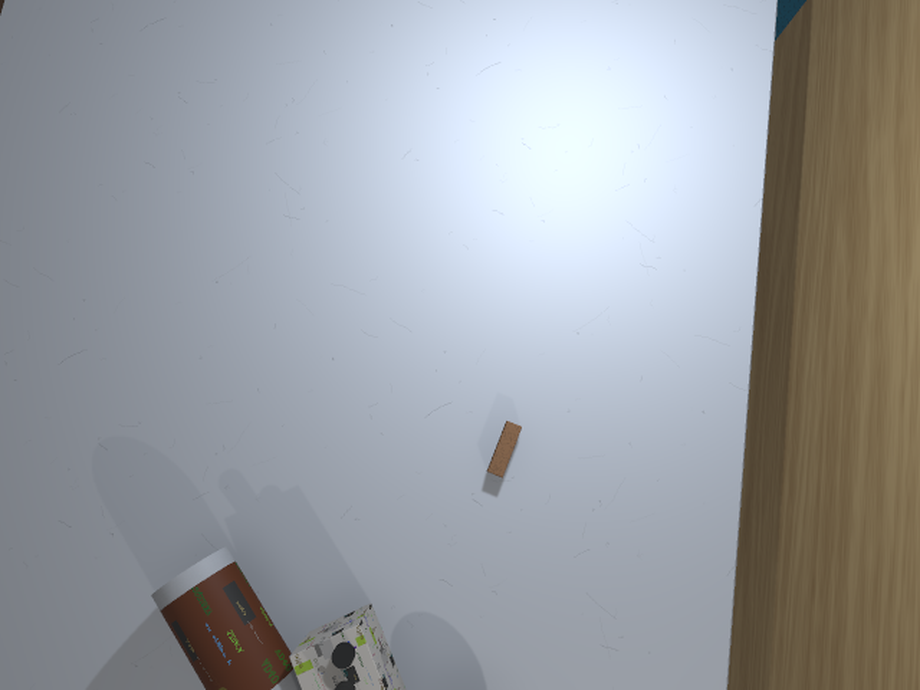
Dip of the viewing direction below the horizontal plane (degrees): 81
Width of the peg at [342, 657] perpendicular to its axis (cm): 1.8
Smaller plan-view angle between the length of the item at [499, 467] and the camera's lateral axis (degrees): 68
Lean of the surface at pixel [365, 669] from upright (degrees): 89
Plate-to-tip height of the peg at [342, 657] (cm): 0.9
